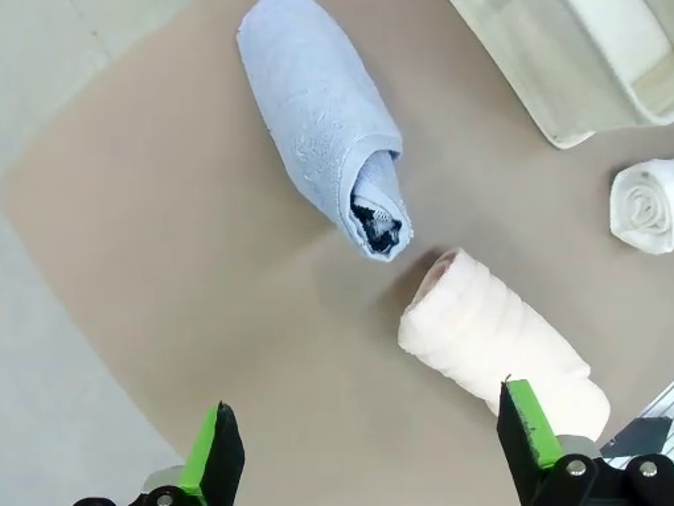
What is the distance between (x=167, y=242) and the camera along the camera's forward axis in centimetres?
38.4

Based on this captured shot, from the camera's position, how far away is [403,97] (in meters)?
0.384

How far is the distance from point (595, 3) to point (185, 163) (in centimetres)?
41.8

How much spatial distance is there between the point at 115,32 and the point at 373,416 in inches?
49.16

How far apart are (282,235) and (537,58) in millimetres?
250

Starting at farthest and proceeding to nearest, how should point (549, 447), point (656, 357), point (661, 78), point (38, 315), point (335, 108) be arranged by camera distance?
point (38, 315)
point (656, 357)
point (661, 78)
point (335, 108)
point (549, 447)

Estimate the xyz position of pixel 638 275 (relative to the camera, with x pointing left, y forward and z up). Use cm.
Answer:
(-30.7, 42.0, -2.0)

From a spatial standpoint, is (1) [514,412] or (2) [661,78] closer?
(1) [514,412]

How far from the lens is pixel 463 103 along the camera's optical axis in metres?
0.389

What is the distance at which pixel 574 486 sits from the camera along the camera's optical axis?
0.264 feet

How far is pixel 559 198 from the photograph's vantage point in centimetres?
40.4

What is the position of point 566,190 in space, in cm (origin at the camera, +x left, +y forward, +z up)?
(-21.0, 40.4, 5.8)

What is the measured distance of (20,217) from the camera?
0.371 meters

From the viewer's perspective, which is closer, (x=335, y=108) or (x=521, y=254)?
(x=335, y=108)

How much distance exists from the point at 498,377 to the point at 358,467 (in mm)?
169

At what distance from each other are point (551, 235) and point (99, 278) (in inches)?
15.94

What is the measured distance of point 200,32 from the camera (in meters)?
0.365

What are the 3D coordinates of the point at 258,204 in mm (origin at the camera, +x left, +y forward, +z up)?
(64, 386, 40)

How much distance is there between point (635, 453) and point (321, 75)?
0.697 meters

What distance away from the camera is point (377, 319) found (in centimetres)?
40.5

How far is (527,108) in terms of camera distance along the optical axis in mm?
386

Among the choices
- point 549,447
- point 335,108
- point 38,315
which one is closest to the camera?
point 549,447

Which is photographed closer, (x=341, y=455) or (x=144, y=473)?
(x=341, y=455)
